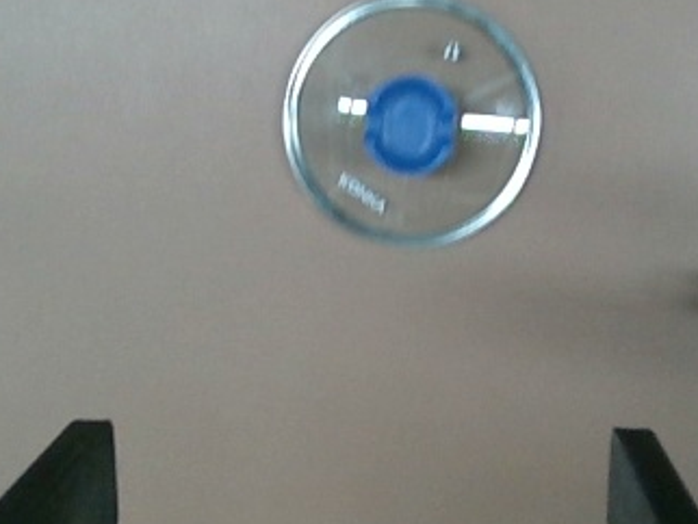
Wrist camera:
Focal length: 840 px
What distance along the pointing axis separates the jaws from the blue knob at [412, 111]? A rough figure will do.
Around 36 cm to go.

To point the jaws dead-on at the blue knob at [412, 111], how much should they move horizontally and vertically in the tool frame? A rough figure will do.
Go 1 cm right and 6 cm up.

